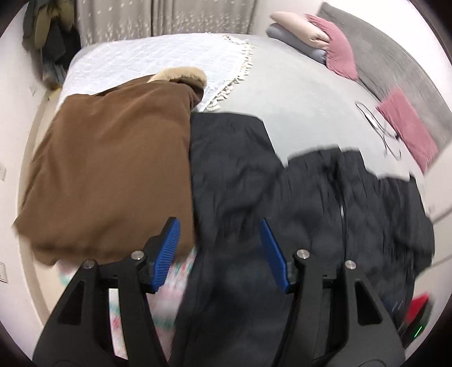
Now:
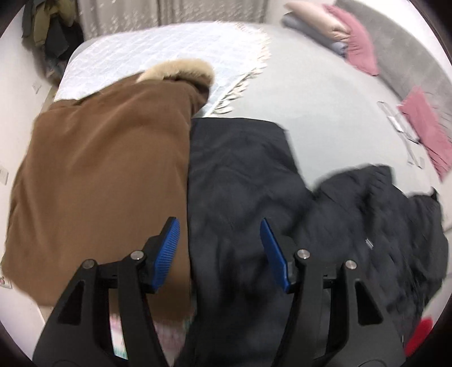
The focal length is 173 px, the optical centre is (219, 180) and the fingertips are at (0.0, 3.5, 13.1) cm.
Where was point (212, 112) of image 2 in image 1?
[205, 109]
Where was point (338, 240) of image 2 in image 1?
[312, 207]
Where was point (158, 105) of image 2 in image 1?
[167, 99]
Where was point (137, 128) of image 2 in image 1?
[152, 115]
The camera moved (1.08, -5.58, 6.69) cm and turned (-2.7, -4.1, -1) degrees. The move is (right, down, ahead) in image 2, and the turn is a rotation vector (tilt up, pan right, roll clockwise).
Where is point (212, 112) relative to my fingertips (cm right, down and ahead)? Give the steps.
Same point in image 1: (205, 109)
Lens distortion: small
Corrected for the turn = (205, 109) rotated by (2.7, 4.1, 1) degrees = (219, 99)
Disparity in y = 99 - 112 = -13 px
Pixels from centre = 99 - 180 = -81 px
Depth = (focal length * move down - pixels from centre * move ahead) / disparity = (173 * (-5.58) - (-81) * 6.69) / (-13) = (-965.34 - (-541.89)) / (-13) = -423.45 / (-13) = 32.6 cm
Right of the camera ~ -1.5 cm
Down from the camera ~ -13.6 cm
From the fingertips = (right, down, depth) - fingertips = (-1.5, -13.6, 32.6) - (0.0, 3.5, 13.1) = (-1.5, -17.1, 19.5) cm
Between the fingers? no
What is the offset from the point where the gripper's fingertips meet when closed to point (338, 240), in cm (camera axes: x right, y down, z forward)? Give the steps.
Same point in image 1: (312, 207)
Lens distortion: too large to triangulate
Depth ~ 15.8 cm
Right of the camera ~ 13.9 cm
Down from the camera ~ 7.1 cm
From the fingertips = (right, down, depth) - fingertips = (13.9, 7.1, 15.8) - (0.0, 3.5, 13.1) = (13.9, 3.6, 2.7) cm
Between the fingers? no
